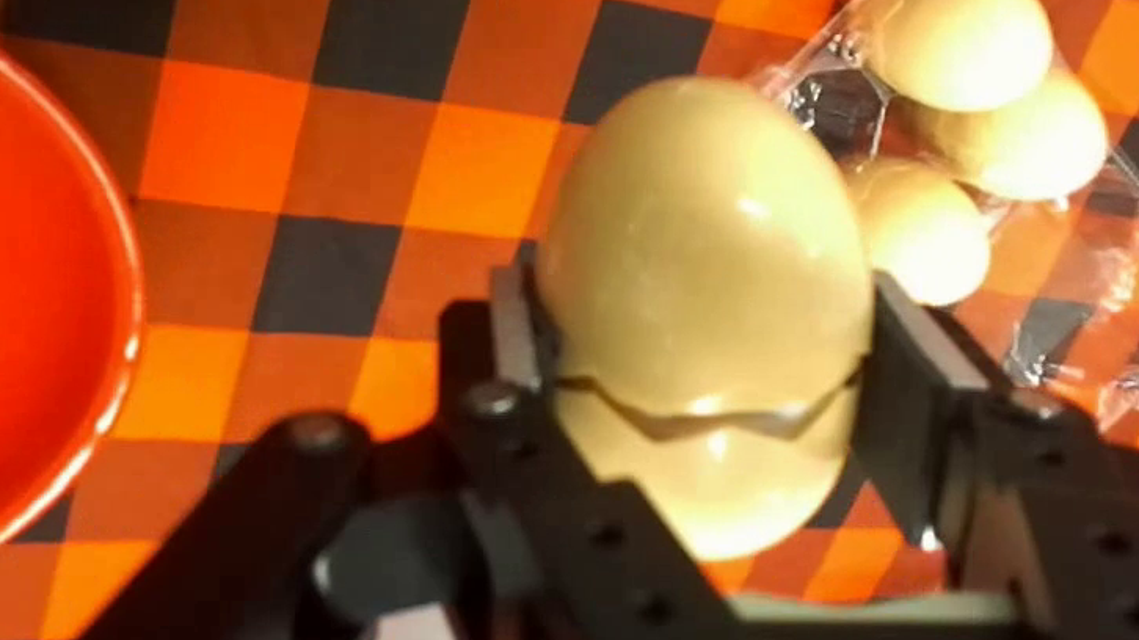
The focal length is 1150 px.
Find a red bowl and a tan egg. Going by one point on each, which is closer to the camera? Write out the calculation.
Red bowl: at (55, 383), depth ≈ 28.6 cm
Tan egg: at (706, 243), depth ≈ 14.3 cm
Compare the depths: 14.3 < 28.6
Closer to the camera: tan egg
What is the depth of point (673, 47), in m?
0.35
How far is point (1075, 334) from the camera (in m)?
0.47
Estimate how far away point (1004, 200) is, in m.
0.38
